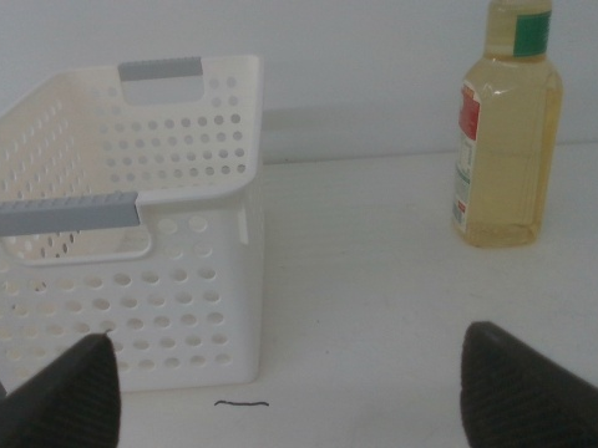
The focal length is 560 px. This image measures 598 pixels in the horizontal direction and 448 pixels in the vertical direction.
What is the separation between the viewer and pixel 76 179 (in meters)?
0.49

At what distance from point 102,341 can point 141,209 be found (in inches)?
5.16

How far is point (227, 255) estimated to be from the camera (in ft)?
0.85

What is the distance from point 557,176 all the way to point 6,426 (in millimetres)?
545

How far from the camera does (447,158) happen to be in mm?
591

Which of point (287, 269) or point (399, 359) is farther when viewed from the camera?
point (287, 269)

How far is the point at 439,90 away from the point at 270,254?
0.27 m

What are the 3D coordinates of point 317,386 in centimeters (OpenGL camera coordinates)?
(1.1, -9.6, -33.2)

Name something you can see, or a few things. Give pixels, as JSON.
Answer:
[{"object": "white perforated dustbin", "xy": [111, 237]}]

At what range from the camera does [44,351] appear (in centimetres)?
29.7

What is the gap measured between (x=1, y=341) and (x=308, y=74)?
0.40 metres

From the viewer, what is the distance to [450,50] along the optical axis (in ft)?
1.85

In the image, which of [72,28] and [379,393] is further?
[72,28]

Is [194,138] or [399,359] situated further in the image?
[194,138]

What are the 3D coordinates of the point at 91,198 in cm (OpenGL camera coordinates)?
(-8.7, 1.1, -23.3)

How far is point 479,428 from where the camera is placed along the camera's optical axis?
11.2cm

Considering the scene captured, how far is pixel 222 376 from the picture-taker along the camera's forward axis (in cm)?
32.8

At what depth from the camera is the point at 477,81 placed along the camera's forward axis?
0.39 m
